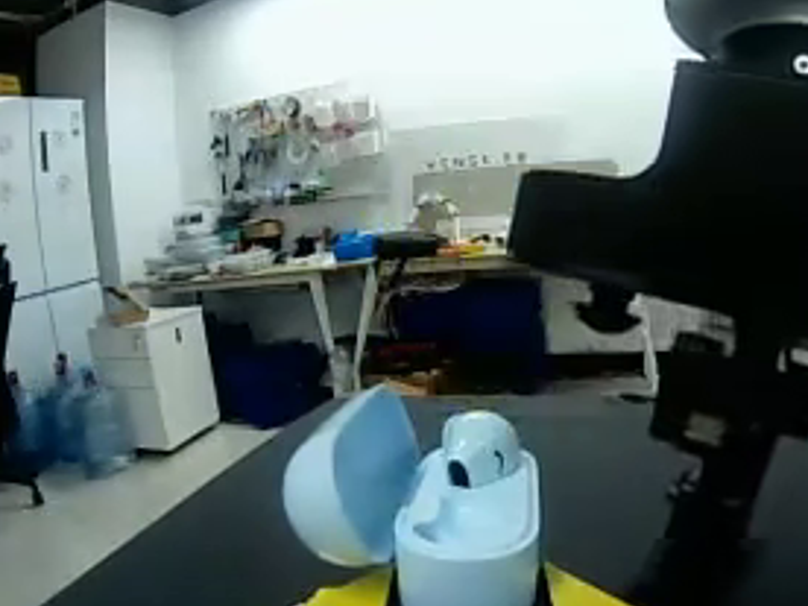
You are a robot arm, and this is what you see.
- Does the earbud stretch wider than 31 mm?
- no
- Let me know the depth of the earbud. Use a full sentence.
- From the lens, the earbud is about 121 mm away.
